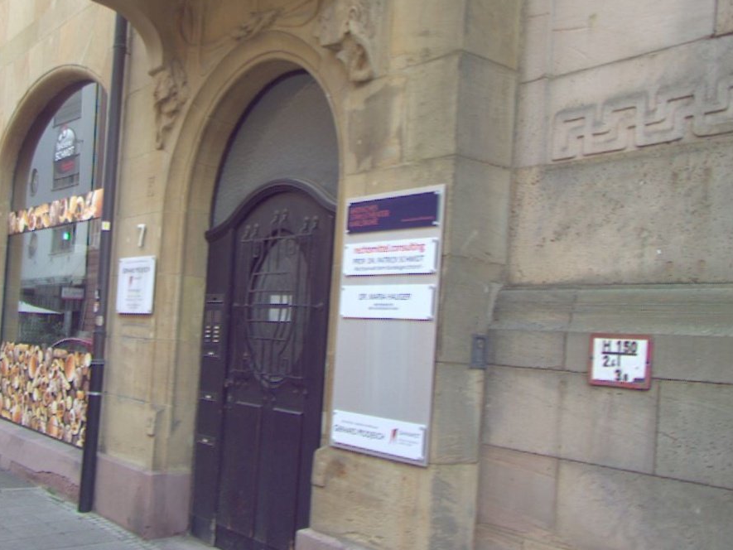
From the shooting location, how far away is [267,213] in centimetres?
512

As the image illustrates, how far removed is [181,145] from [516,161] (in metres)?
2.49

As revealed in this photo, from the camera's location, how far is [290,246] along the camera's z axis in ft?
15.9

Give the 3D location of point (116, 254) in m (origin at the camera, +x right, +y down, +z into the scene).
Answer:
(-1.88, -0.16, 5.97)

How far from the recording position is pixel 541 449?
3558 millimetres

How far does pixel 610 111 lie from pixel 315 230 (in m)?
1.75

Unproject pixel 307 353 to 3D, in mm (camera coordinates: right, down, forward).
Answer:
(-353, 441, 4806)

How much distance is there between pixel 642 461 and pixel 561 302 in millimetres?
711

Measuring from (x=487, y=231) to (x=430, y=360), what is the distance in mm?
666

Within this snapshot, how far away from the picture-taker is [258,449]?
16.6 feet

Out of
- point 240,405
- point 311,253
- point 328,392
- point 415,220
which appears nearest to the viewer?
point 415,220

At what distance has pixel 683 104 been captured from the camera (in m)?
3.45

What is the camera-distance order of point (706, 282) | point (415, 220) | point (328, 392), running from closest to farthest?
1. point (706, 282)
2. point (415, 220)
3. point (328, 392)

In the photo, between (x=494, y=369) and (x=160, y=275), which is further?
(x=160, y=275)

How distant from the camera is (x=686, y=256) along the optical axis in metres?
3.37

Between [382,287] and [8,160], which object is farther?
[8,160]

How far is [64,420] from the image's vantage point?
6948 mm

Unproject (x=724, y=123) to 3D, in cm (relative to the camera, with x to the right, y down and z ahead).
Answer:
(127, -52, 334)

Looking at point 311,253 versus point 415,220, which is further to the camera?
point 311,253

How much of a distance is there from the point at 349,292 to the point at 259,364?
2357 mm

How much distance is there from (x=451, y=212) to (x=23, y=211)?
19.6ft

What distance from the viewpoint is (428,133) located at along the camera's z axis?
3.79 metres

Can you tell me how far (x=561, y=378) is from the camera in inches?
140
